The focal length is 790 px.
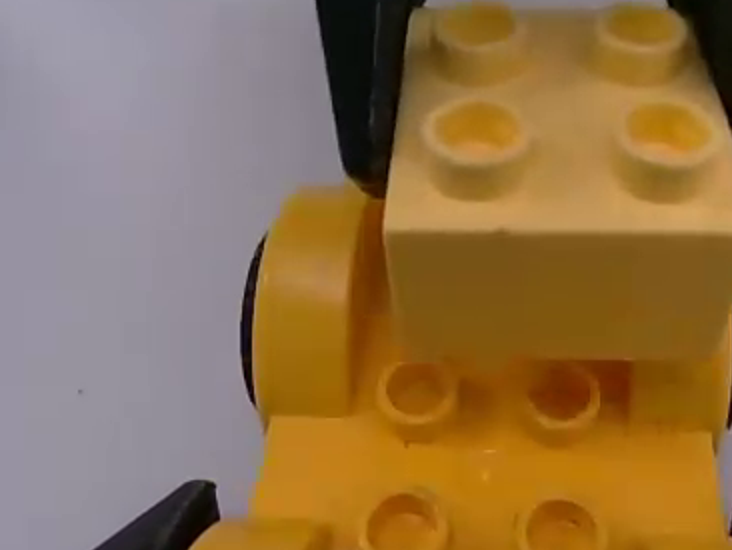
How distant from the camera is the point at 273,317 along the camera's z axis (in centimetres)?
9.3

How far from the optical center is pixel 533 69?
0.08 metres

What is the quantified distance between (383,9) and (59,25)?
14.9 centimetres

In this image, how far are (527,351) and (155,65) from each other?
13.1 cm

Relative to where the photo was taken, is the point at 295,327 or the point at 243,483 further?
the point at 243,483

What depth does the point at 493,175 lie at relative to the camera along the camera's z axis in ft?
0.22

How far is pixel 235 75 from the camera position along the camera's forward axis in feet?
0.57

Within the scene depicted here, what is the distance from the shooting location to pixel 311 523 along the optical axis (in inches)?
3.21

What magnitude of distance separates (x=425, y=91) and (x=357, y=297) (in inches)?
1.03

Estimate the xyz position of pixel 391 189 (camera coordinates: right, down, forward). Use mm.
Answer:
(2, -8, 73)

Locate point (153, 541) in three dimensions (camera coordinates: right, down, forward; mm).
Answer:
(-21, 26, 82)

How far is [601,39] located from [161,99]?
0.12 metres

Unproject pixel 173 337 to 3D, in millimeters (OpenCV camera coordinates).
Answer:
(-30, 10, 130)

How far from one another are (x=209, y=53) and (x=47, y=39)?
0.135 feet

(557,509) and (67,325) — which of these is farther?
(67,325)

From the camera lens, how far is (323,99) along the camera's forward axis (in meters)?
0.17

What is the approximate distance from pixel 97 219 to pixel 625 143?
0.11m

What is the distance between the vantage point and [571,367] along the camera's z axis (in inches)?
3.45

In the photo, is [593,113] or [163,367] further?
[163,367]

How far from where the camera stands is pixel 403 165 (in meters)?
0.07

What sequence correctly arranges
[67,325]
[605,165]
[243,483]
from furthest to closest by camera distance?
1. [67,325]
2. [243,483]
3. [605,165]

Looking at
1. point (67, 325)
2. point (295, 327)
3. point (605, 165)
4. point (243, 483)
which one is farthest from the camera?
point (67, 325)

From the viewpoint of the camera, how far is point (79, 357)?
0.13 m
